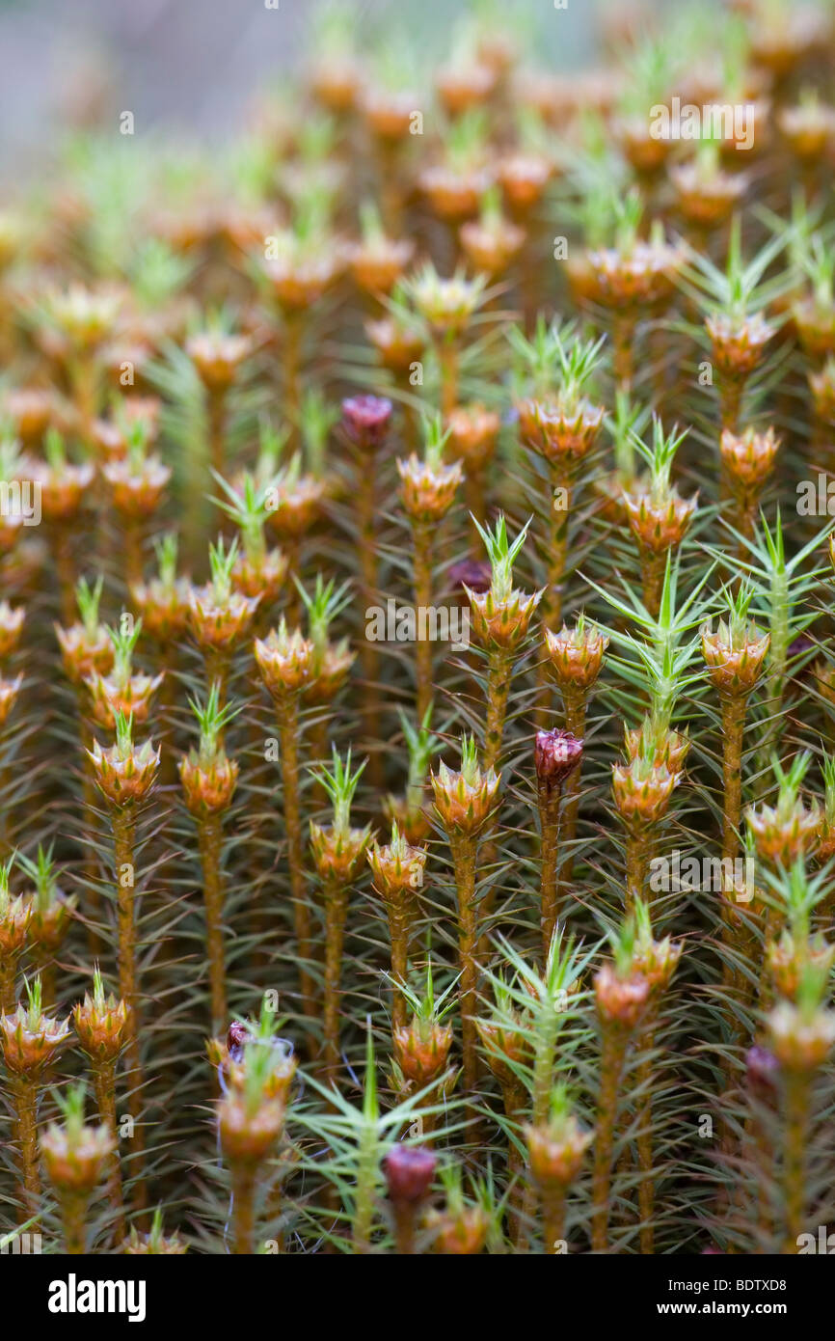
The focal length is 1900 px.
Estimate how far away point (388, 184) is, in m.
0.200
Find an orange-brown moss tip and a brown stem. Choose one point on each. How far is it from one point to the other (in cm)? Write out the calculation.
Orange-brown moss tip: at (75, 1148), depth ≈ 13.2 cm
Brown stem: at (130, 976), depth ≈ 14.9 cm
Gap across the image ≈ 0.9 cm
Depth gap = 14.9 − 13.2 = 1.7 cm
Total distance = √(gap across the image² + depth gap²) = √(0.9² + 1.7²) = 1.9 cm
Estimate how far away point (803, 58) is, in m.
0.202
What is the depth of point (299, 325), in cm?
18.1
